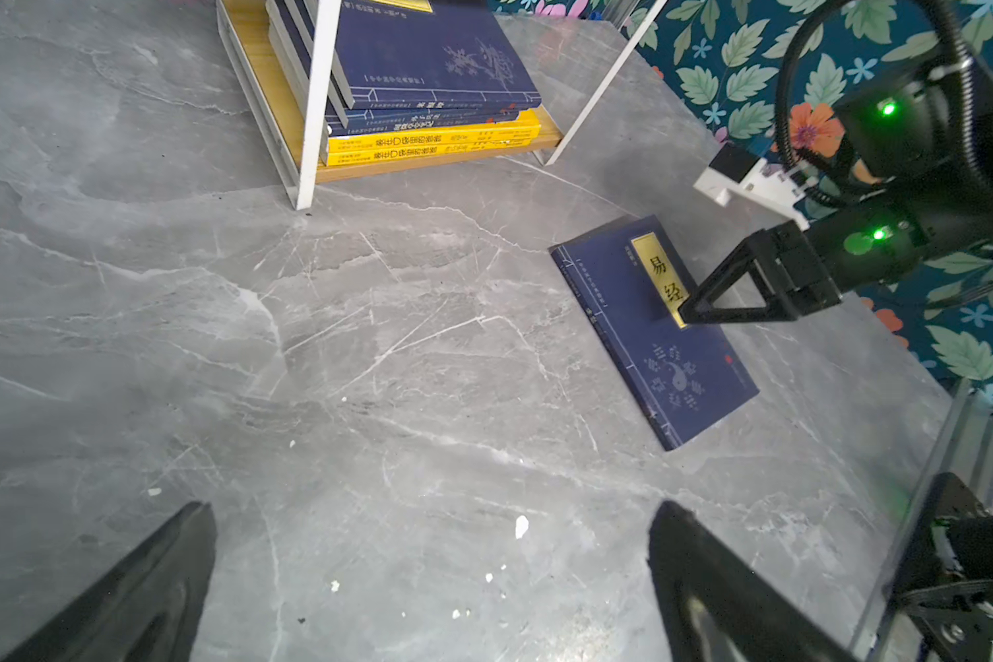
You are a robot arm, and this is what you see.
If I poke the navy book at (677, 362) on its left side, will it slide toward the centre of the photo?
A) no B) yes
A
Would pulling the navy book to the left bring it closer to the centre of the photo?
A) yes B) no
A
